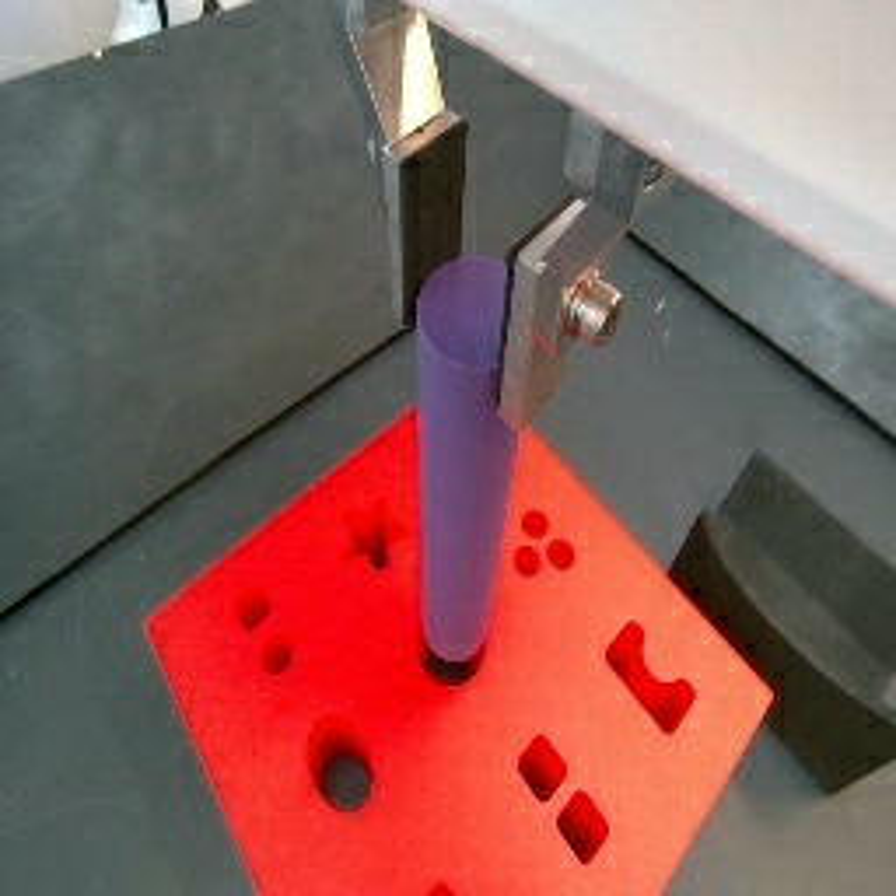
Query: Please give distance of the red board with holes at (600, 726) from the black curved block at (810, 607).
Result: Estimated: 0.182 m.
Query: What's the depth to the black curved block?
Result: I'd say 0.347 m.
